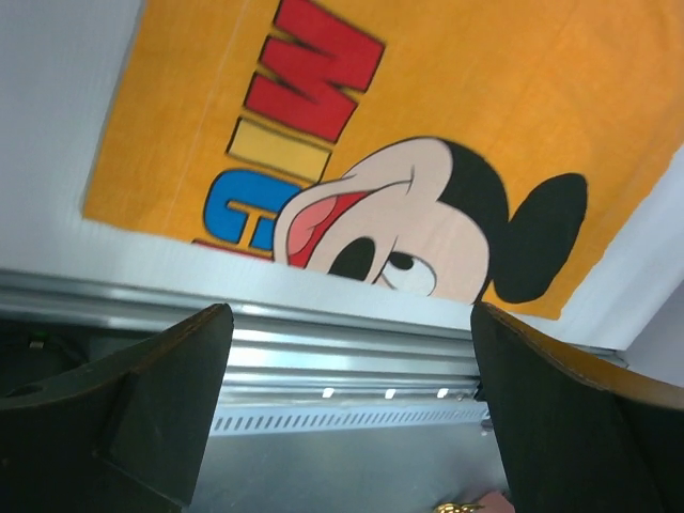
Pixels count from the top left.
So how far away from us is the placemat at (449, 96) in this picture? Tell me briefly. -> The scene depth at the placemat at (449, 96) is 31.9 cm.
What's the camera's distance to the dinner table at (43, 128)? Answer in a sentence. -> Along the camera's viewing axis, the dinner table at (43, 128) is 22.6 cm out.
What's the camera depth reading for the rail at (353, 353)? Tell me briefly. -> The rail at (353, 353) is at a depth of 43.7 cm.
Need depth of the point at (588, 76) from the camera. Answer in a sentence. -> Relative to the camera, the point at (588, 76) sits at a depth of 36.5 cm.
